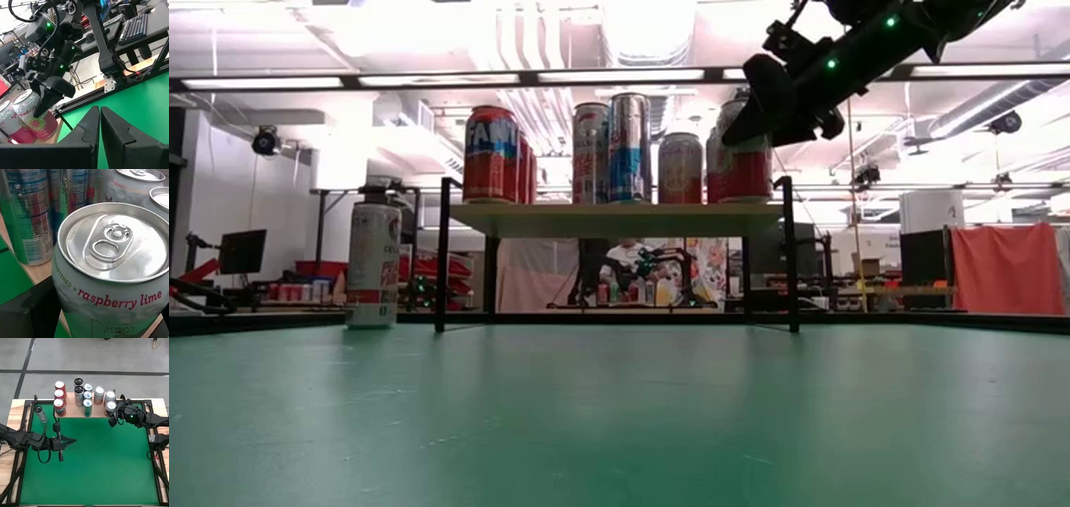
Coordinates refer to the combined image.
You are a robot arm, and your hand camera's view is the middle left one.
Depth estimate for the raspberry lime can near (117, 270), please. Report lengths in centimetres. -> About 6.3 cm.
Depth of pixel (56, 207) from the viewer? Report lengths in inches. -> About 7.4 in.
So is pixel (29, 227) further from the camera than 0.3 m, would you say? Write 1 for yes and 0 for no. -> 0
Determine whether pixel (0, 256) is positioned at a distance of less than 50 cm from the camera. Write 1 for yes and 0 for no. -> 1
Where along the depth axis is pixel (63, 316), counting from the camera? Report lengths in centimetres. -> About 16.7 cm.
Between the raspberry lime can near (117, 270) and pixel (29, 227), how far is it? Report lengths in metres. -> About 0.135 m.
